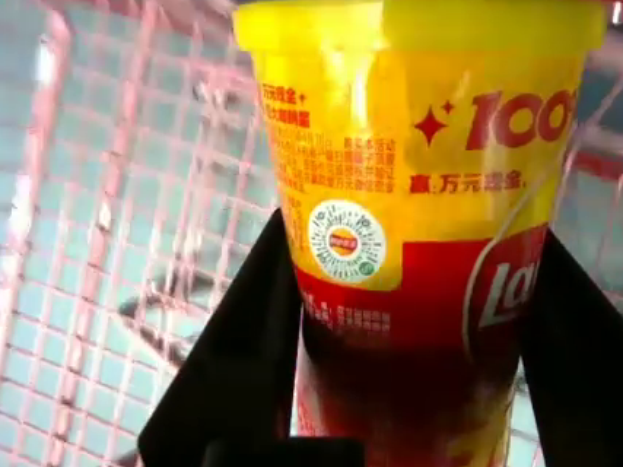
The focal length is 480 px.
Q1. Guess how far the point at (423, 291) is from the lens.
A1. About 7.5 cm.

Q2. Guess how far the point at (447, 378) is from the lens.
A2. About 8.3 cm.

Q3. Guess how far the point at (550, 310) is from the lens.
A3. About 8.4 cm.

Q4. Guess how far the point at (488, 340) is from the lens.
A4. About 8.1 cm.

